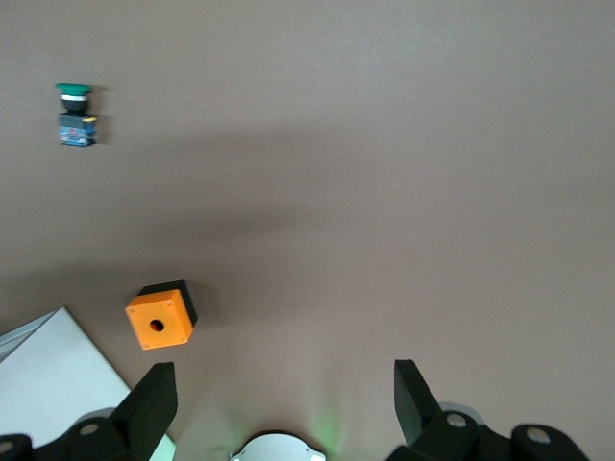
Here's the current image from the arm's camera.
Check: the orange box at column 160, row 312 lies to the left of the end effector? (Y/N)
Y
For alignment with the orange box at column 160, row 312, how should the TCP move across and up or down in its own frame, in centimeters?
It's 20.4 cm left and 10.2 cm down.
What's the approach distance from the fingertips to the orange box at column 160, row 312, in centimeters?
Looks like 37.4 cm.
